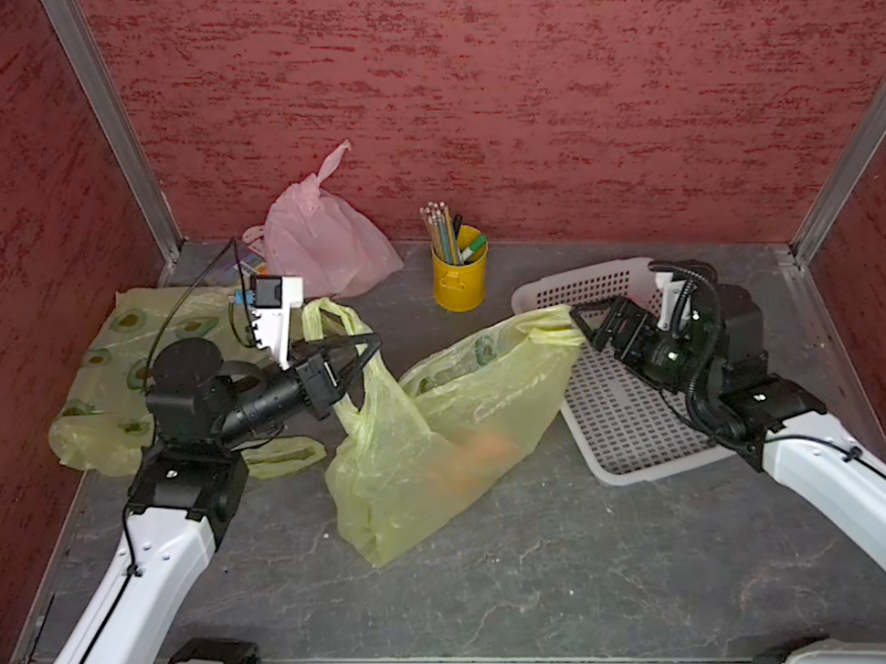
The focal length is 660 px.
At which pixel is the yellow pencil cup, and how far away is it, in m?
(454, 286), 1.078 m
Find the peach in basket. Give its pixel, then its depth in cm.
(452, 473), 77.1 cm
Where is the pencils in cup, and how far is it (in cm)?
(452, 238), 105.8 cm
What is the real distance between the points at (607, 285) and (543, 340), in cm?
34.0
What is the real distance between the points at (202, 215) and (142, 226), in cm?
10.2
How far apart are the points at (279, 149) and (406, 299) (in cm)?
32.8
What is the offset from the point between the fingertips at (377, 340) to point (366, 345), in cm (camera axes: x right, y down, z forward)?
-1.1, 0.5, -0.6
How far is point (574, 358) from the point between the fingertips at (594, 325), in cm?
5.4
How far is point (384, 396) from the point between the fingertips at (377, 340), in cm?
6.2
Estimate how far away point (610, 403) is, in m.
1.02
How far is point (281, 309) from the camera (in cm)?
63.9
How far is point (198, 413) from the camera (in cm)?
55.3
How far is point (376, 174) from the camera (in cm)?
114.4
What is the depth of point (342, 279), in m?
1.04
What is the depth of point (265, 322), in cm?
64.2
